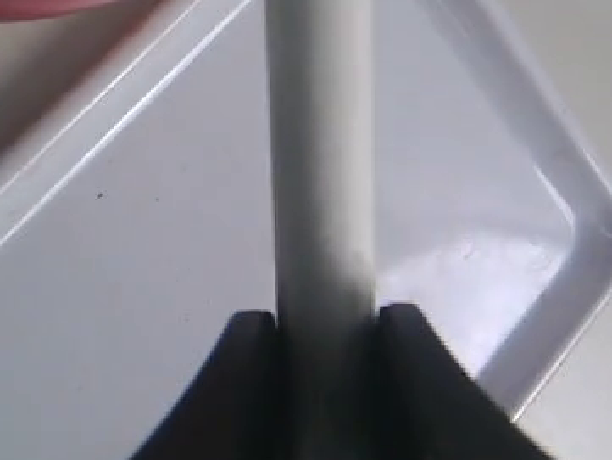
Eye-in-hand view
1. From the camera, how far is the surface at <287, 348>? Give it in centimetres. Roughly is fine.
11 centimetres
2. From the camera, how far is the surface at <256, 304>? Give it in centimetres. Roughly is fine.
26 centimetres
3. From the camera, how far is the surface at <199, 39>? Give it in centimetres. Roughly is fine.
23 centimetres
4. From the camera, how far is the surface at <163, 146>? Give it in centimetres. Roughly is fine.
24 centimetres
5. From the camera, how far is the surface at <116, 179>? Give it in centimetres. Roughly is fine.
23 centimetres
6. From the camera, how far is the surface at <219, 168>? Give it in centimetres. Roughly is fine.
25 centimetres
